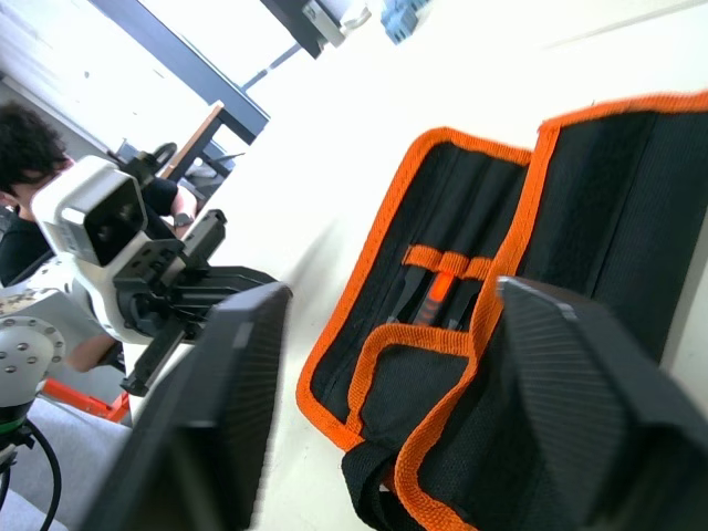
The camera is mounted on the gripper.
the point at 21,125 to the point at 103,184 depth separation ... 70 cm
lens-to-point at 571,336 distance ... 7 cm
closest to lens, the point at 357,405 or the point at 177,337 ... the point at 357,405
